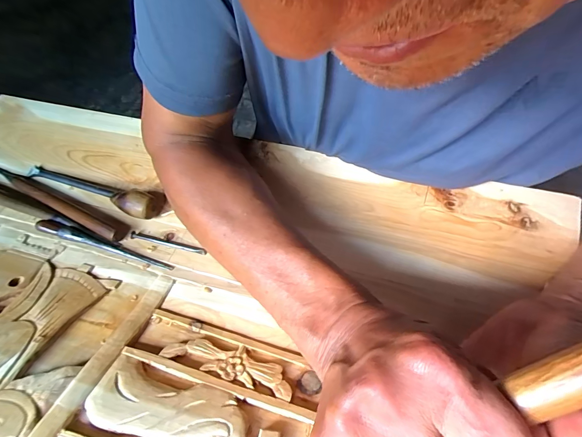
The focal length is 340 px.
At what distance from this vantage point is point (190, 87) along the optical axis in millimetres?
257

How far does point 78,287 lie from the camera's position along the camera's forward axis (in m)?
0.32

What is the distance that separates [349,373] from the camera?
16.1 centimetres

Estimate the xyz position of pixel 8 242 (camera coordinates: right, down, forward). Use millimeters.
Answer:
(-297, 26, 362)

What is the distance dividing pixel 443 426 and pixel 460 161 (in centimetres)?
21.4

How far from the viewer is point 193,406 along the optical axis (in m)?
0.24

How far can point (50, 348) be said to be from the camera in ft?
0.91

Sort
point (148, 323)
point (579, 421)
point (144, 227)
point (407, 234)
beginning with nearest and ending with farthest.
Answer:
point (579, 421), point (148, 323), point (407, 234), point (144, 227)

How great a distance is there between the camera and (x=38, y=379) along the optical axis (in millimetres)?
252

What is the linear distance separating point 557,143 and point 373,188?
0.502 ft

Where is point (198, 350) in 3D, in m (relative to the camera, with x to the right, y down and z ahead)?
(-0.074, 0.106, 0.276)

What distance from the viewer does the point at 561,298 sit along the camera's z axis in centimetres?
23.6

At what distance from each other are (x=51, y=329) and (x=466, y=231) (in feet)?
1.23

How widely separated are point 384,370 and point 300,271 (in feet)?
0.34

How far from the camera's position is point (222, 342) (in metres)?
0.28

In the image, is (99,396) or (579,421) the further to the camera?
(99,396)

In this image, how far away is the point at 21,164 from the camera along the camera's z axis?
422 mm

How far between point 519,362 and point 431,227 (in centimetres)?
14.5

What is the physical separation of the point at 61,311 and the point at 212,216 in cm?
16.1

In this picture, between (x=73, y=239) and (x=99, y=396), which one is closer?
(x=99, y=396)

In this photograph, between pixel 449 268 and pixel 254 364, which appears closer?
pixel 254 364

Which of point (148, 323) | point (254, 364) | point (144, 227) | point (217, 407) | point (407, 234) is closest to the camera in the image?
point (217, 407)

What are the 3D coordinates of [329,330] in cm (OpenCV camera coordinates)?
(2.4, 7.0, 21.5)
